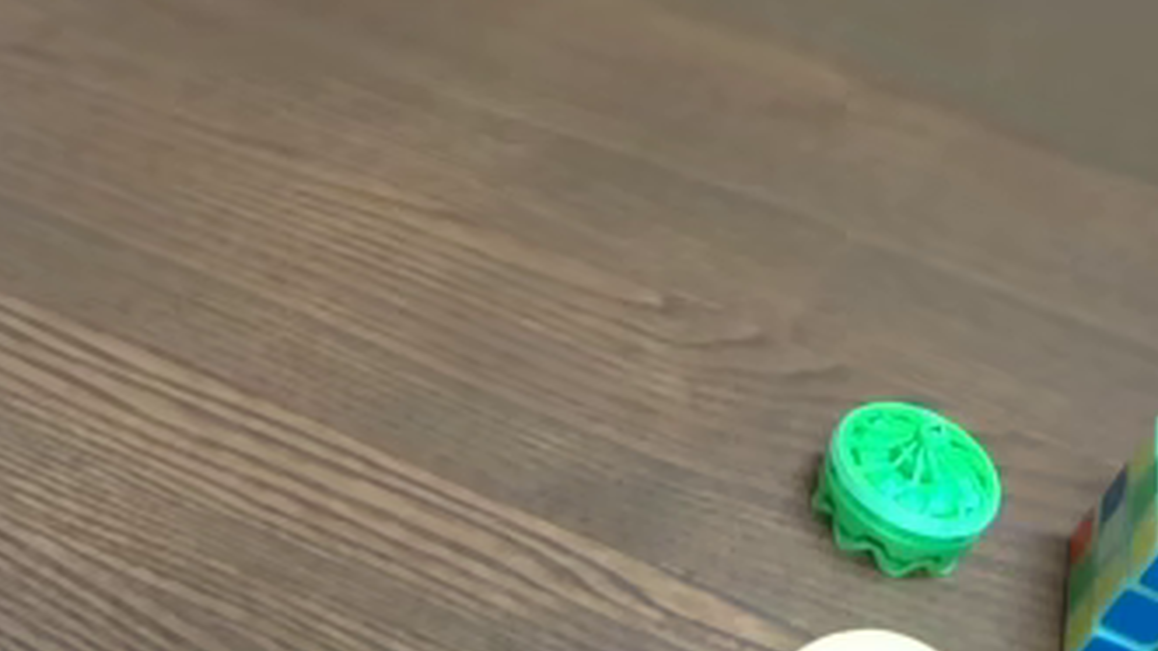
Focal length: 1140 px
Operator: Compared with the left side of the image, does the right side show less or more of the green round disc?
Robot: more
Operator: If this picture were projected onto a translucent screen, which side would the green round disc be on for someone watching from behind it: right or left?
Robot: left
